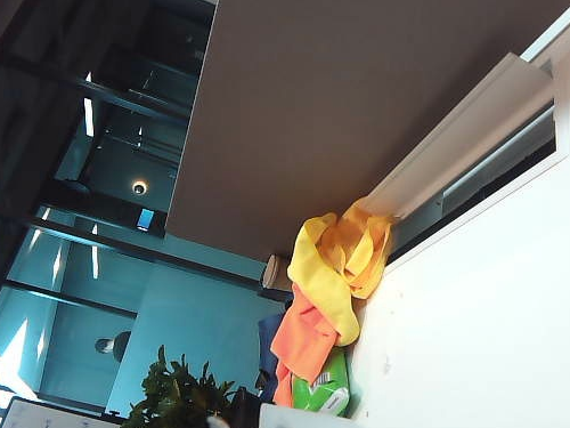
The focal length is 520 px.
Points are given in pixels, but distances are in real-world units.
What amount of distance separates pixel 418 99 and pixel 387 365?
0.34 meters

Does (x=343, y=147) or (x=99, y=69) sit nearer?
(x=343, y=147)

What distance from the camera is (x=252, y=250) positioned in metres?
1.11

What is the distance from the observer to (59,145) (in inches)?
182.57

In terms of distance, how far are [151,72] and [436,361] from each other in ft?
15.15

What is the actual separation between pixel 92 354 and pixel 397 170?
4106 millimetres

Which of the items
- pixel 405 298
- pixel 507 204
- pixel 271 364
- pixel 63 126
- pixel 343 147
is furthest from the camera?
pixel 63 126

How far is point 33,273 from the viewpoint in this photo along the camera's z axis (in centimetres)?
433.6

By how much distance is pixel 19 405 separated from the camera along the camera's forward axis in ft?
7.33

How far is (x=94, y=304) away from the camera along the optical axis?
4348mm

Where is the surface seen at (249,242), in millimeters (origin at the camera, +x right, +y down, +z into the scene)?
(-74, 59, 1075)

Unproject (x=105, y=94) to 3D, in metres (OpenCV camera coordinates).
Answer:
(-1.202, -0.801, 3.567)

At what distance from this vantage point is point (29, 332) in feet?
13.83

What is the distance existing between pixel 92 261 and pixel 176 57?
1.96m

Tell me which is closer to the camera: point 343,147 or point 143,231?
point 343,147

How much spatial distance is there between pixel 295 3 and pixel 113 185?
459.5cm

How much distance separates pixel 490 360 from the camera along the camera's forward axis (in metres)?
0.47

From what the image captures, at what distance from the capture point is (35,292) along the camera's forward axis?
4.27 metres

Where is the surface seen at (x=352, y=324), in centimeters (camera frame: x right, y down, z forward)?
(10.4, 17.0, 78.6)

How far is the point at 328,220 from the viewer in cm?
85.9

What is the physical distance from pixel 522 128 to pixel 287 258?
647 millimetres

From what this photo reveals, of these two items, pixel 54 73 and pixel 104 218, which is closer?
pixel 54 73

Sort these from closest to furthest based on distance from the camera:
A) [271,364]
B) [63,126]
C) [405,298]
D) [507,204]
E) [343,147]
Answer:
[507,204] → [405,298] → [343,147] → [271,364] → [63,126]
